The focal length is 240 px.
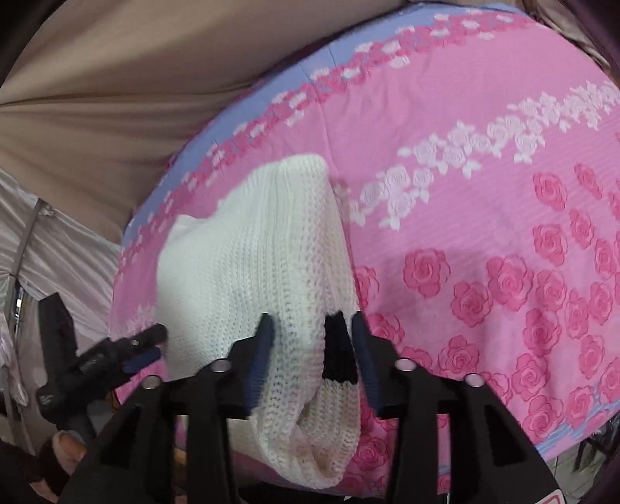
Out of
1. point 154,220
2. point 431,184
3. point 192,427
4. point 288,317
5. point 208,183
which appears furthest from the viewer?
point 154,220

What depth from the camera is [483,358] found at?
12.1cm

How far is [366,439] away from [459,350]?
0.095 metres

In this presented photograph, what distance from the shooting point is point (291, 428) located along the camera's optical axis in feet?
0.339

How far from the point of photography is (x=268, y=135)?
349 millimetres

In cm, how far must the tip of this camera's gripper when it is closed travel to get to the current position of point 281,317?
1.8

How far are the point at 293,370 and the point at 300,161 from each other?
15.2cm

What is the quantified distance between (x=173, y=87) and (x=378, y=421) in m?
0.757

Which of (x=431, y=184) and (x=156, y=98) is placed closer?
(x=431, y=184)

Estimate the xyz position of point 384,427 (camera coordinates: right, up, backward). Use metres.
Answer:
(0.054, -0.123, -0.140)

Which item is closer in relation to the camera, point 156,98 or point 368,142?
point 368,142

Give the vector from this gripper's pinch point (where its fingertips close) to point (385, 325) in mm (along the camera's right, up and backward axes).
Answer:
(55, -12, -40)

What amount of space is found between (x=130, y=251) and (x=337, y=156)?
0.729 metres

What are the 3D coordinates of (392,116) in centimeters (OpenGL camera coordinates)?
(9.2, 16.4, -22.6)

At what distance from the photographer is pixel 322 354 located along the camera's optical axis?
124 millimetres

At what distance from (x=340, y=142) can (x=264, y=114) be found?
0.227 metres

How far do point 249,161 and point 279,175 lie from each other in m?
0.205

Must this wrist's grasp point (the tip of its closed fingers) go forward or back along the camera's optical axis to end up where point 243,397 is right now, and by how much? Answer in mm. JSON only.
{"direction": "back", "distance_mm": 65}

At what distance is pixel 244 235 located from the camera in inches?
6.99

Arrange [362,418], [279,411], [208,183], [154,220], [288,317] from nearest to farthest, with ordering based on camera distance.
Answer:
[279,411] < [288,317] < [362,418] < [208,183] < [154,220]

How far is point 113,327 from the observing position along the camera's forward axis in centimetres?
56.6

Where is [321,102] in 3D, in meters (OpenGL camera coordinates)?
(0.016, 0.239, -0.306)

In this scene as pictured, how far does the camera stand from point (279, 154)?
1.026 ft

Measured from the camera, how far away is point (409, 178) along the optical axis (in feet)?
0.635

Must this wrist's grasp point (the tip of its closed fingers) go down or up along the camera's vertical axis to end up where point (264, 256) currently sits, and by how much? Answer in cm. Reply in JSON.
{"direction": "up", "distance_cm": 3.9}

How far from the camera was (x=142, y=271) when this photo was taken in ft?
1.597
